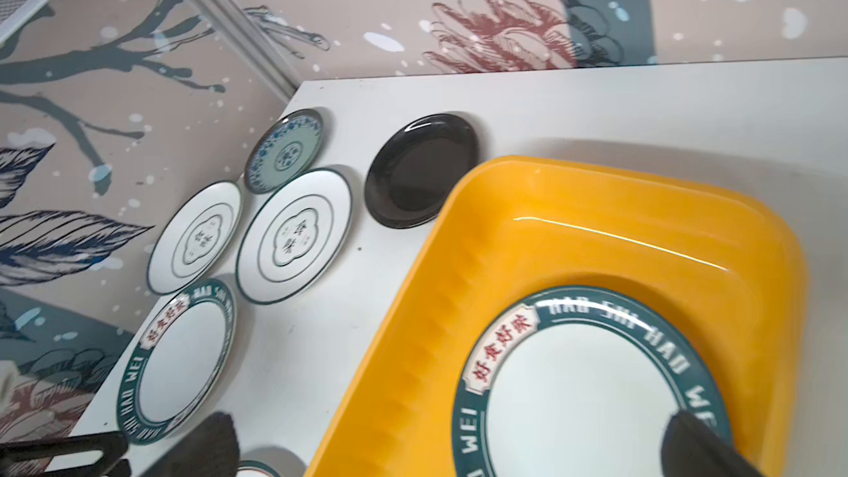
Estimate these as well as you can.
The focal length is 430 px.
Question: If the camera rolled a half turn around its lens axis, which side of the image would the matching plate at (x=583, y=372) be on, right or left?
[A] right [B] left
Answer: [B] left

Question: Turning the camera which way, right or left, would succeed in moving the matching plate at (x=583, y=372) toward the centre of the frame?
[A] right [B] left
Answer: [A] right

